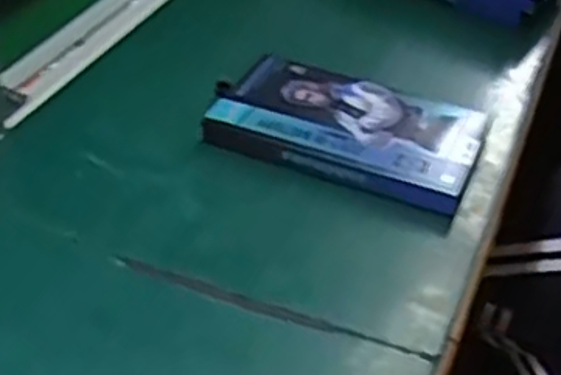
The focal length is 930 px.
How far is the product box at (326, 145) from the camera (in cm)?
59.8
